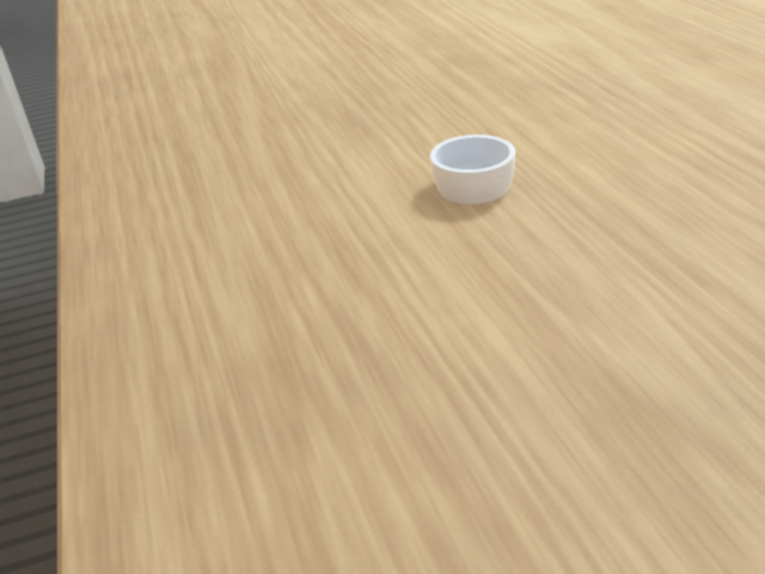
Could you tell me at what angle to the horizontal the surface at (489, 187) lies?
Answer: 82°
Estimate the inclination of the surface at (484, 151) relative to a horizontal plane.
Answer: 85°
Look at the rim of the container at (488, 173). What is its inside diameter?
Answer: 34 millimetres
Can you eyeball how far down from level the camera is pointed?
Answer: 34°
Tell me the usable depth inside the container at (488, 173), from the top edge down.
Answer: 13 millimetres
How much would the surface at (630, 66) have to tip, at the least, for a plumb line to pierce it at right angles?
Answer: 0°
